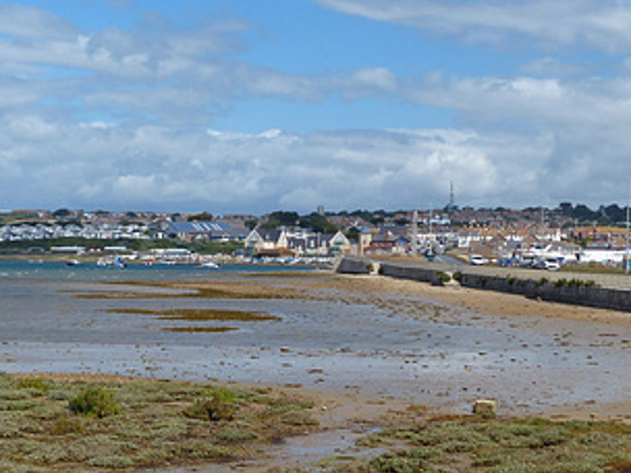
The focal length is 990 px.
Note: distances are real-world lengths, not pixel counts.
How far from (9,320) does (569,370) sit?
1270 inches

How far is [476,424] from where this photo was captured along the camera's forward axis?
67.7 ft

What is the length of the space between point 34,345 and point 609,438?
26810 millimetres

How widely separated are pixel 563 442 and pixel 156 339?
2714cm

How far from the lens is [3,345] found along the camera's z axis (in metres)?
39.2

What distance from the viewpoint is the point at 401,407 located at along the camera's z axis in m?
23.7

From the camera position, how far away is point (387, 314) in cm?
6189

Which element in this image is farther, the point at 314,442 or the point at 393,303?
the point at 393,303

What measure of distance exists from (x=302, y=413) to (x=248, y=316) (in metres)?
36.8

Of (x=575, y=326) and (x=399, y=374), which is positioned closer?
(x=399, y=374)

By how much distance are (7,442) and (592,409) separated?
13.5 m

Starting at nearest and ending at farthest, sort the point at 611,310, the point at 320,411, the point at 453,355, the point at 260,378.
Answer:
the point at 320,411, the point at 260,378, the point at 453,355, the point at 611,310

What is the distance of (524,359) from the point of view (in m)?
35.7

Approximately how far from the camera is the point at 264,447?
60.3ft

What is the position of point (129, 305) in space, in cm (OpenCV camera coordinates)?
(-1254, 473, 6651)

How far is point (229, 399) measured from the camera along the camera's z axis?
75.7 ft

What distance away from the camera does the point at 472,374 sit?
1218 inches

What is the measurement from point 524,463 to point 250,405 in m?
8.29

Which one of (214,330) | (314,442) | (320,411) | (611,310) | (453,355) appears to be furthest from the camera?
(611,310)

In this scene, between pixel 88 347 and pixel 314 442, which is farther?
pixel 88 347

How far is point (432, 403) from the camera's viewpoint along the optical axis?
80.2ft

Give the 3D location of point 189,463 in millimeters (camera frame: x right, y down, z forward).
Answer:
(-2136, 3870, 16763)

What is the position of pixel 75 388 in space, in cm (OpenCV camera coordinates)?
(-608, 388, 2495)
